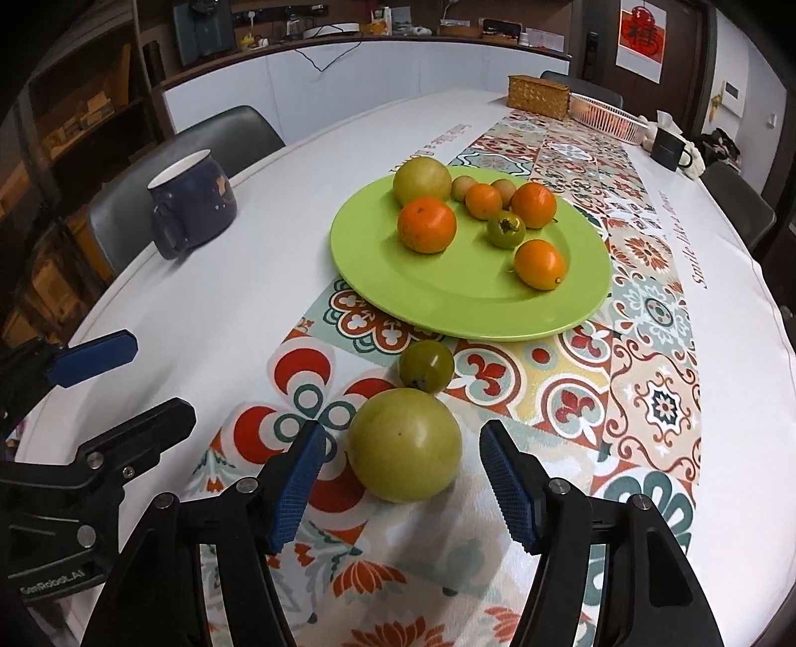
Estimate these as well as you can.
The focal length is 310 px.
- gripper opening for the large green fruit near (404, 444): 4.4 centimetres
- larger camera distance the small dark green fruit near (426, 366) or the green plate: the green plate
